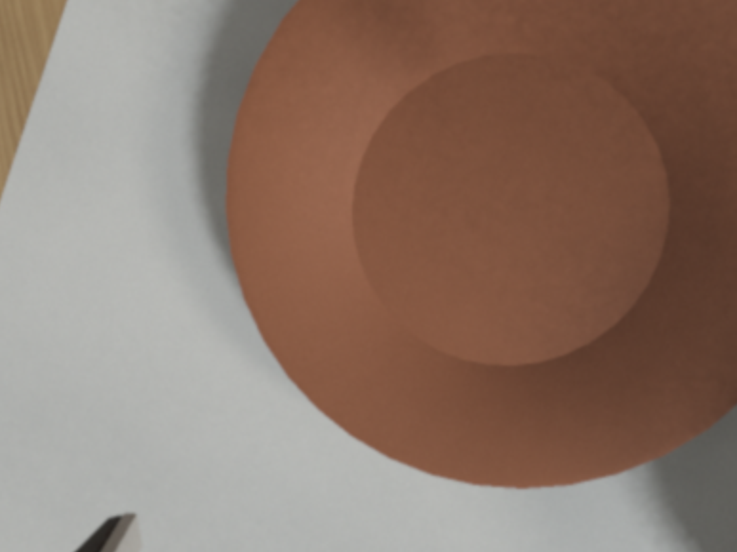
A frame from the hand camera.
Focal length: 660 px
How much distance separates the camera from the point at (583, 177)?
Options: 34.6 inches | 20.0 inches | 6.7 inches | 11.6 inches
6.7 inches

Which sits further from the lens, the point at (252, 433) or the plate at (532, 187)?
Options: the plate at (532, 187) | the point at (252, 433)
the point at (252, 433)

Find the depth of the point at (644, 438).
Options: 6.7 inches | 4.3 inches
6.7 inches

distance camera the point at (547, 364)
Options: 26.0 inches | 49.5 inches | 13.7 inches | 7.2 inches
7.2 inches

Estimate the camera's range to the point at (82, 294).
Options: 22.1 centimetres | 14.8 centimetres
22.1 centimetres

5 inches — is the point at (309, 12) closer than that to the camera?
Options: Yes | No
No

